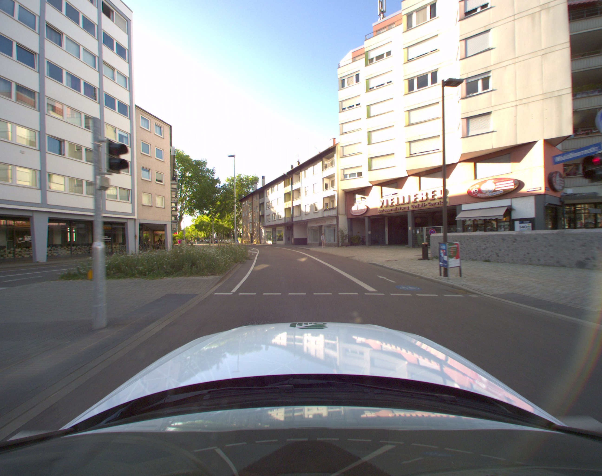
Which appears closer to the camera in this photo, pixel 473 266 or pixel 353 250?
pixel 473 266

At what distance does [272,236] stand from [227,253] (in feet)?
116

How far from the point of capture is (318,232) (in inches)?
1429

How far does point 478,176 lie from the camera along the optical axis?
17.0m

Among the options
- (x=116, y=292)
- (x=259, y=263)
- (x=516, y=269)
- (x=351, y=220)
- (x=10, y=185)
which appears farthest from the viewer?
(x=351, y=220)

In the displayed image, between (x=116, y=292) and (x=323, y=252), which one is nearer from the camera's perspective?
(x=116, y=292)

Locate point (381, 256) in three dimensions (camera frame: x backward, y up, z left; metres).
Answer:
(-16.38, -1.45, -5.57)

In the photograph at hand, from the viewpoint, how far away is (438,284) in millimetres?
7809

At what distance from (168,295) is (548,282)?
11820 mm

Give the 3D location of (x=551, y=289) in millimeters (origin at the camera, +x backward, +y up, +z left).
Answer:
(-6509, -1498, -7107)

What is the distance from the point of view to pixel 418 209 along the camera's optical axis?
21112 mm

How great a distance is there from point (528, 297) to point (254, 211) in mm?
55482

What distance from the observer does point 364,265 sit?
13.4 metres

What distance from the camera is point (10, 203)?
14.9 m

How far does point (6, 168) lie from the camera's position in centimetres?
1490

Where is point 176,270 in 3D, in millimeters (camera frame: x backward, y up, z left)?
(-9576, -1420, 5481)

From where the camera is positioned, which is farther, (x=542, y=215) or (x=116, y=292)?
(x=542, y=215)

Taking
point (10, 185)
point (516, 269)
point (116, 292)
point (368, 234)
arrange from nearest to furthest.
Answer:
1. point (116, 292)
2. point (516, 269)
3. point (10, 185)
4. point (368, 234)

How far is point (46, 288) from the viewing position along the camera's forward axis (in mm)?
7943

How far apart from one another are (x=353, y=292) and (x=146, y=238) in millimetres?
35479

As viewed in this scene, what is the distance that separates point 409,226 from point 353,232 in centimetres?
893

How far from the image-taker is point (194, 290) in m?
7.43

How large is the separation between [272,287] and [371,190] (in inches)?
839
